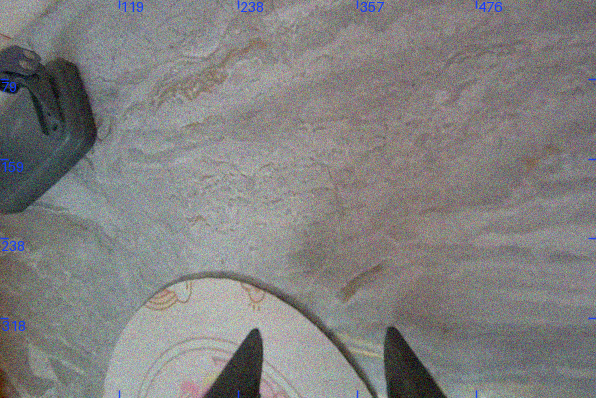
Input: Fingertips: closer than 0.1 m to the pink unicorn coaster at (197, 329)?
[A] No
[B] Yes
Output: [B]
